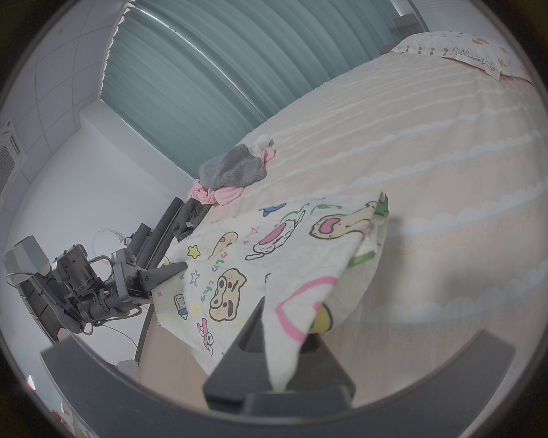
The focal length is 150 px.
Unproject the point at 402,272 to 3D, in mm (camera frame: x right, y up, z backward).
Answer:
(108, -44, -95)

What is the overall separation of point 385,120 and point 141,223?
254.7 cm

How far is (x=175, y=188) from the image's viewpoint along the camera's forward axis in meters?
2.070

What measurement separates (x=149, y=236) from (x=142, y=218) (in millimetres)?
283

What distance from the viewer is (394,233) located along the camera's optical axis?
118mm

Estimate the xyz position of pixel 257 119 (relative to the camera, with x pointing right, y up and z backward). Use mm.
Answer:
(-177, 1057, -1377)

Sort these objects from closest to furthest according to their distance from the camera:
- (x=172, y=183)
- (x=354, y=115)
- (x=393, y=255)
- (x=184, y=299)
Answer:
1. (x=393, y=255)
2. (x=184, y=299)
3. (x=354, y=115)
4. (x=172, y=183)

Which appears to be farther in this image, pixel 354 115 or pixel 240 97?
pixel 240 97

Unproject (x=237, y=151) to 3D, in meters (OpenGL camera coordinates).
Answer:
(-0.118, 0.222, -0.453)

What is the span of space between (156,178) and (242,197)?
2279mm

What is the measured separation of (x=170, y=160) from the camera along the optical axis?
6.605 ft

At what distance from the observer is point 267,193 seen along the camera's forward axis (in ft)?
1.071

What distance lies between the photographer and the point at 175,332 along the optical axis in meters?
0.134

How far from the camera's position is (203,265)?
0.527 feet

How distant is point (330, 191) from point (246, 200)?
0.239 meters

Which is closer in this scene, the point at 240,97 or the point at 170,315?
the point at 170,315

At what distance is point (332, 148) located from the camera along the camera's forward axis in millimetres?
258

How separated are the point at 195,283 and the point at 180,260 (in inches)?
2.46

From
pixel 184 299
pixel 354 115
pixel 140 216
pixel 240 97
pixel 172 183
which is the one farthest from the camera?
pixel 172 183

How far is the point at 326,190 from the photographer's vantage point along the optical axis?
0.211 m

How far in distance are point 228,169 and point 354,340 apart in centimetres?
47.6

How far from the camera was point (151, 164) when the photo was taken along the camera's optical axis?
5.838 ft

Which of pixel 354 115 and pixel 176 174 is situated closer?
pixel 354 115
